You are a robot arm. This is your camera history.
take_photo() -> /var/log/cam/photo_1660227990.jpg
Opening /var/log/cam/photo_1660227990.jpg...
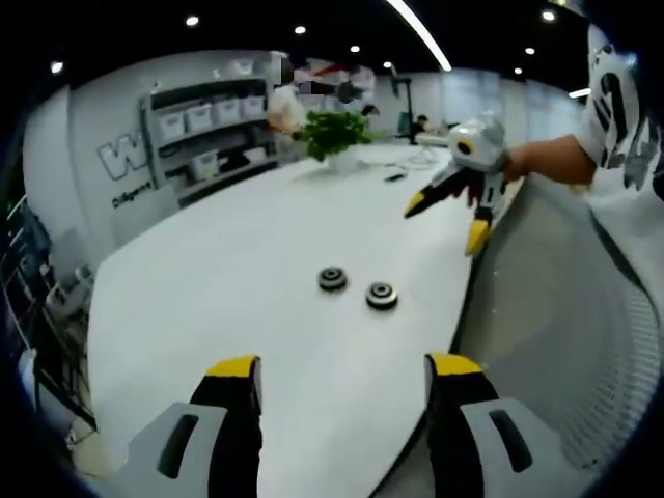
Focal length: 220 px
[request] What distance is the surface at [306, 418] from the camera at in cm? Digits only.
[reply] 17.0
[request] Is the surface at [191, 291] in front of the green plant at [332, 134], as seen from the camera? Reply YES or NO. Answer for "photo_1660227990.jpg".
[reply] YES.
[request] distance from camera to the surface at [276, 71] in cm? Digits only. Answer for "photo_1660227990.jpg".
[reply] 187.3
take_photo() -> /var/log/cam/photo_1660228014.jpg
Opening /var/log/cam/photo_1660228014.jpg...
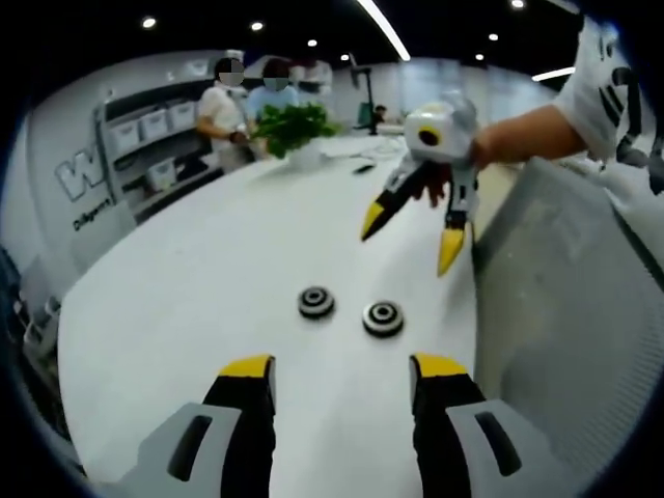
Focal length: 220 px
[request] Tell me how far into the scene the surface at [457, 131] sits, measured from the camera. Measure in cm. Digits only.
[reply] 17.3
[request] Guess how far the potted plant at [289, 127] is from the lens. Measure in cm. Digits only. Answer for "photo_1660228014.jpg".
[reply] 73.2
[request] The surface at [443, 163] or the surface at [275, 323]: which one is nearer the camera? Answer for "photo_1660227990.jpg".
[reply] surface at [275, 323]
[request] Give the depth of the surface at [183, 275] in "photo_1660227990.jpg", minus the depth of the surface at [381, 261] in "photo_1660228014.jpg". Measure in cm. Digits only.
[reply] 8.3
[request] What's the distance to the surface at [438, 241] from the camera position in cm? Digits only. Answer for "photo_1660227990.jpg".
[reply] 40.5
